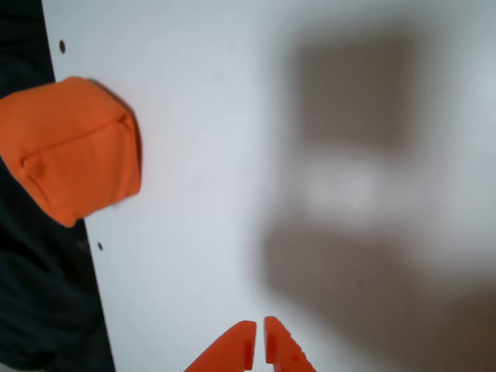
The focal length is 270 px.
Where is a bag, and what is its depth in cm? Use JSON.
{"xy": [74, 148], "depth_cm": 13.0}
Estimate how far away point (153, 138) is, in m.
0.142
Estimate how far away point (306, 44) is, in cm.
8.7
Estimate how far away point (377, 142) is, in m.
0.085
